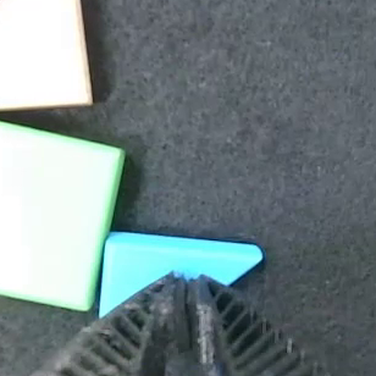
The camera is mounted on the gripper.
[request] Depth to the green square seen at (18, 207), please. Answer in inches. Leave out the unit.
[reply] 4.7
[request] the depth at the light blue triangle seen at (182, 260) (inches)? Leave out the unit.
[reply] 4.6
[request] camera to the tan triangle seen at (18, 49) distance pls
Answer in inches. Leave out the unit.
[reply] 4.8
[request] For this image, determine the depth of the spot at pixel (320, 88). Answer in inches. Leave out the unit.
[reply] 4.8
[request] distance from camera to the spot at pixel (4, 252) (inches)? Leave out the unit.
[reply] 4.7
